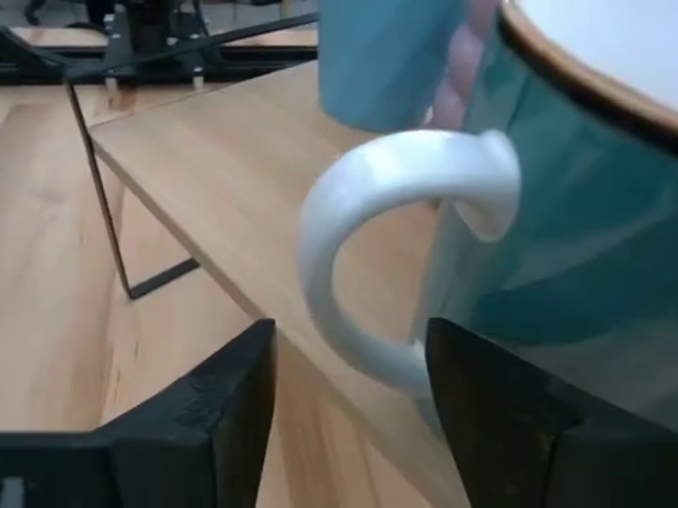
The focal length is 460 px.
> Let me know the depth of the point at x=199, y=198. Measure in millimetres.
Maybe 218 millimetres.
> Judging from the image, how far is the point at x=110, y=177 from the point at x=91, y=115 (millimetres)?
That's roughly 126 millimetres.
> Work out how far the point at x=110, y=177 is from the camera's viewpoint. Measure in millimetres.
About 443 millimetres from the camera.
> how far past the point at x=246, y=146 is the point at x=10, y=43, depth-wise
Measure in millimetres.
Looks like 257 millimetres.
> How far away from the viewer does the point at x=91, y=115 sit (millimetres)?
Looks like 515 millimetres.
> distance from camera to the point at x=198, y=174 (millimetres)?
About 230 millimetres from the camera.
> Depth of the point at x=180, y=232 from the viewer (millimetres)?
Estimated at 205 millimetres.
